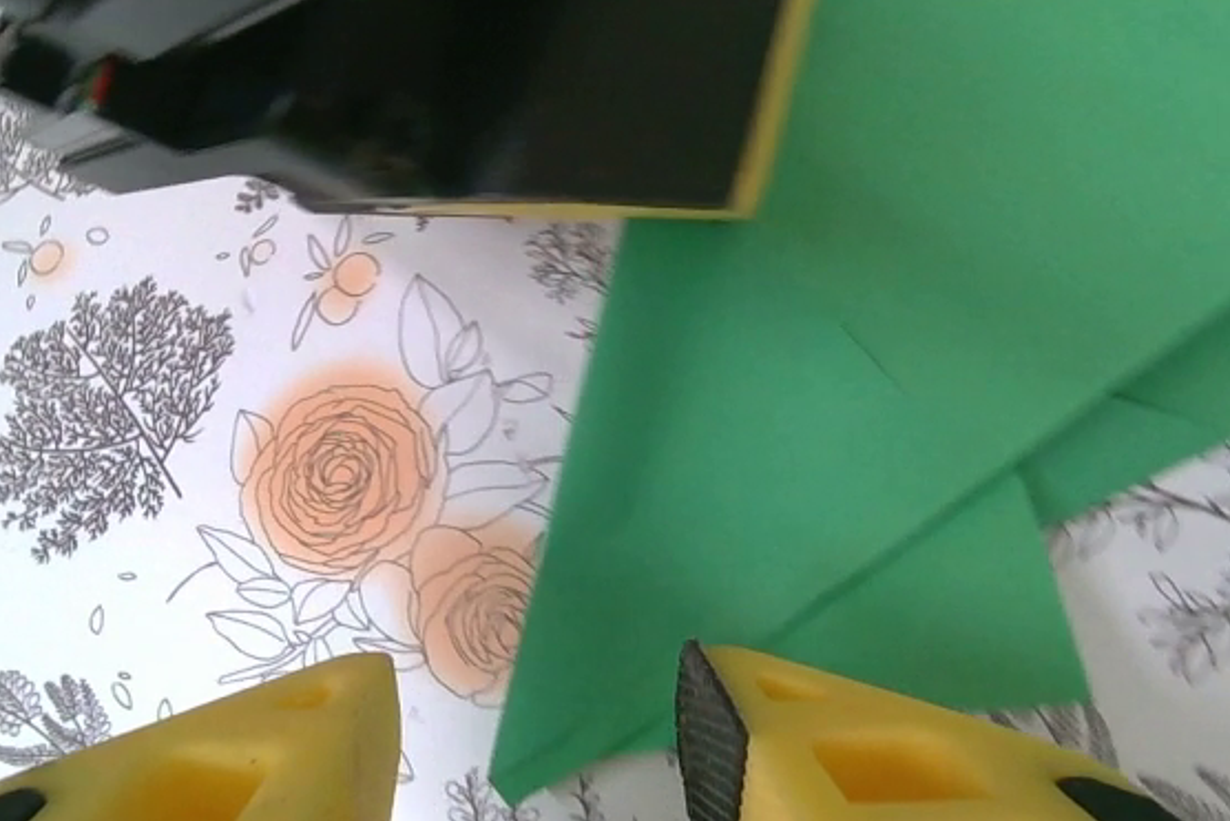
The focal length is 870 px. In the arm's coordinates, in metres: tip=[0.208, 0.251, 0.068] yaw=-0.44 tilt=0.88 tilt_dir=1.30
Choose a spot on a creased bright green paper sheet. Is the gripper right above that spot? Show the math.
Creased bright green paper sheet: pixel (848, 392)
Spot straight below the gripper: (600, 705)
Offset right in the image ≈ 0.043 m
Offset up in the image ≈ 0.045 m
Image right, in the arm's axes = (cos(yaw), sin(yaw)) = (cos(-0.44), sin(-0.44)) = (0.905, -0.426)
Image up, in the arm's axes = (-sin(yaw), cos(yaw)) = (0.426, 0.905)
Move = offset right × image right + offset up × image up = 0.043 × (0.905, -0.426) + 0.045 × (0.426, 0.905) = (0.058, 0.022) m
Goal = tip + move = (0.208, 0.251) + (0.058, 0.022) = (0.266, 0.273) m
Length of the move = √(0.058² + 0.022²) = 0.062 m
Lined up (within 0.02 m)? 0.062 ≥ 0.02, so no
